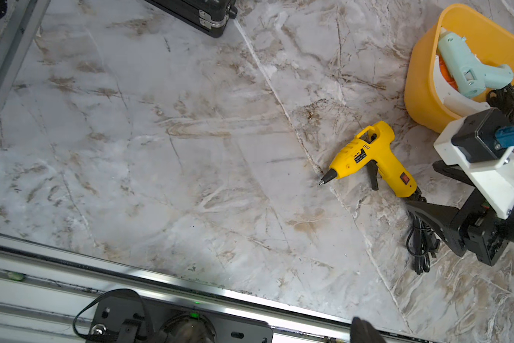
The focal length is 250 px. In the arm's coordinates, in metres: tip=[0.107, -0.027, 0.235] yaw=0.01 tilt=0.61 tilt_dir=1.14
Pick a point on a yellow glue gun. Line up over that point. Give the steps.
Yellow glue gun: pixel (369, 153)
Spot straight below the gripper: (226, 250)
Error right in the image: about 0.190 m
Error up in the image: about 0.119 m
Image right, in the arm's axes = (cos(yaw), sin(yaw)) = (cos(0.01), sin(0.01)) = (1.000, 0.010)
Image up, in the arm's axes = (-sin(yaw), cos(yaw)) = (-0.010, 1.000)
Move = error right * image right + error up * image up = 0.190 * (1.000, 0.010) + 0.119 * (-0.010, 1.000) = (0.189, 0.121) m
Goal = tip + move = (0.107, -0.027) + (0.189, 0.121) = (0.296, 0.094) m
Distance to move = sqrt(0.189^2 + 0.121^2) = 0.224 m
Lined up before moving (within 0.02 m)? 0.224 >= 0.02, so no
